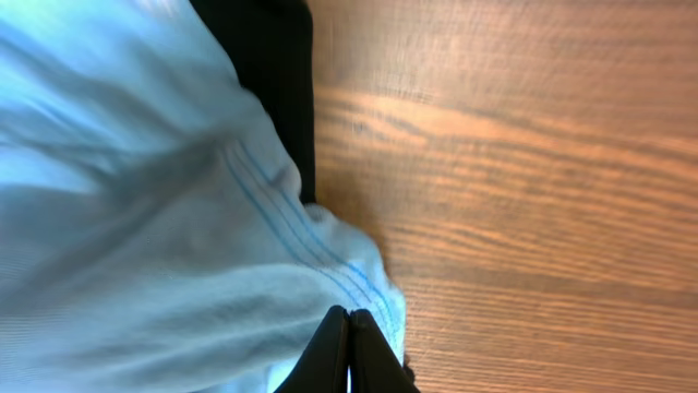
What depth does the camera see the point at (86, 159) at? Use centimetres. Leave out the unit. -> 12.1
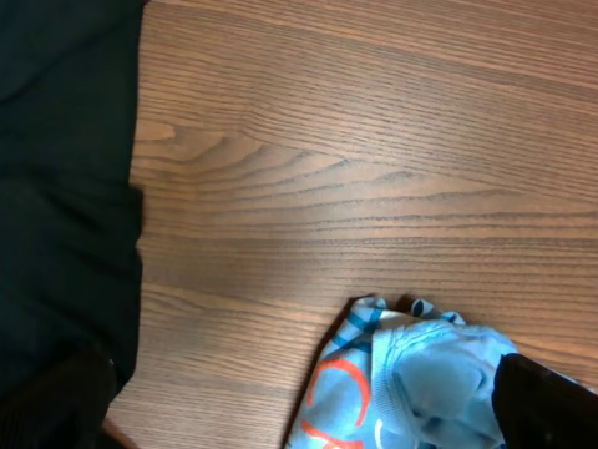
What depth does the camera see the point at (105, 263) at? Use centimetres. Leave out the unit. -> 30.2
